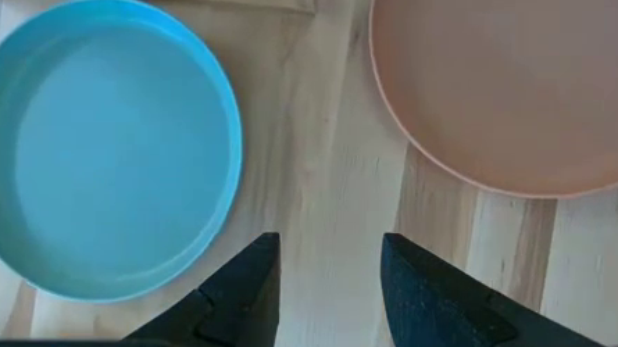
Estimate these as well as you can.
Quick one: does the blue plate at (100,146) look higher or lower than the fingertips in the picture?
higher

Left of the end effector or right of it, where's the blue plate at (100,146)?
left

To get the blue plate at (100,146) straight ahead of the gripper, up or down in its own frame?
down

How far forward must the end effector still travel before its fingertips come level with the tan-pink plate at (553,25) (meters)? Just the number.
0.175

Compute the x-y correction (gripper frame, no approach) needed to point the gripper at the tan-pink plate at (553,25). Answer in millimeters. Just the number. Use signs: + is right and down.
+137, -49

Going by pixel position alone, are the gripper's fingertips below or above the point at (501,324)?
above

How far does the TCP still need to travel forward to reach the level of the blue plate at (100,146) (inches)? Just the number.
7.2

